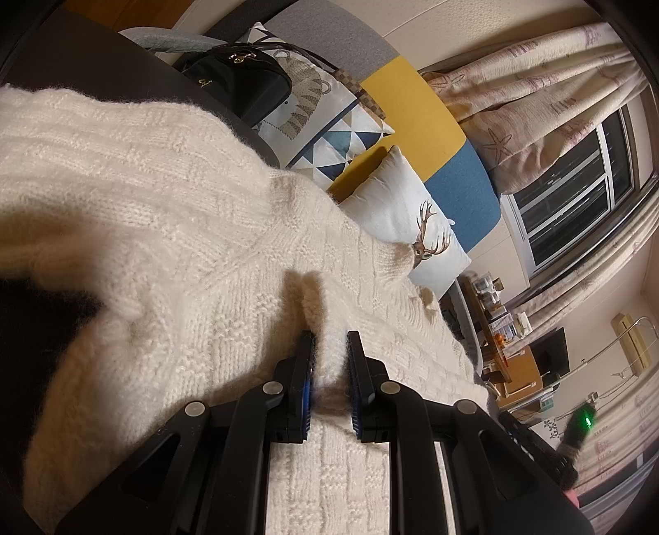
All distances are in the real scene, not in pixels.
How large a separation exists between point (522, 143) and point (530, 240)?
0.813m

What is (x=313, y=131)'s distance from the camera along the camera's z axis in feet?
1.757

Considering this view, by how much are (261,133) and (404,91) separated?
456 millimetres

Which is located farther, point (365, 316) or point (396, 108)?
point (396, 108)

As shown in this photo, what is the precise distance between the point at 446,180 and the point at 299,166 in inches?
19.75

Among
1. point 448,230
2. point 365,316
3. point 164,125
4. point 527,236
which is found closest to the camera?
point 164,125

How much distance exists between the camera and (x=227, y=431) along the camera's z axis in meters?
0.062

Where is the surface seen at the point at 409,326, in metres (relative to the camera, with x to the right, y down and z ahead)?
(0.080, 0.050, 0.227)

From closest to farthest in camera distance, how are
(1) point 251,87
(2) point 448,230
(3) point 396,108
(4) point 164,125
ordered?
(4) point 164,125
(1) point 251,87
(3) point 396,108
(2) point 448,230

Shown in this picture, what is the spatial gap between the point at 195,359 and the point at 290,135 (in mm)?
590

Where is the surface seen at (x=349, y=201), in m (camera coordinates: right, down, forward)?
(0.068, -0.200, 0.671)

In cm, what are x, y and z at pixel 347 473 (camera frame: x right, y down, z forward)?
(1.0, 9.1, 8.9)

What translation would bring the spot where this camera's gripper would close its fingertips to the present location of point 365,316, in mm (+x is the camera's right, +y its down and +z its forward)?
(27, -7, 35)

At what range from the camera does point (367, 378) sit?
85mm

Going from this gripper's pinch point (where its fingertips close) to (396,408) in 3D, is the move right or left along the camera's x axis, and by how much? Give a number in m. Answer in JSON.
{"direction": "right", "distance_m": 0.022}

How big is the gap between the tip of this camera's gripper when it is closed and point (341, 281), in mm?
51

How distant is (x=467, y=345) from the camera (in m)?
0.708

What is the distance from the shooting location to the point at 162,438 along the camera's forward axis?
4.8 centimetres

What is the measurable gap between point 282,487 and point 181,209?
0.375 feet

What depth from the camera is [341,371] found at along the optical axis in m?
0.098

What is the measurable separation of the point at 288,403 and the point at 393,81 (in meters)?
0.832

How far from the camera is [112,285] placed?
0.049 metres

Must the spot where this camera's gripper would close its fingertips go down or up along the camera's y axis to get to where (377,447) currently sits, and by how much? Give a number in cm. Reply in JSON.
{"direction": "down", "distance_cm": 6.0}

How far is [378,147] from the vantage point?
0.665m

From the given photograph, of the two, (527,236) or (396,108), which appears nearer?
(396,108)

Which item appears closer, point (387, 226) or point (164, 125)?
point (164, 125)

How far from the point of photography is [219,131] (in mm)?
127
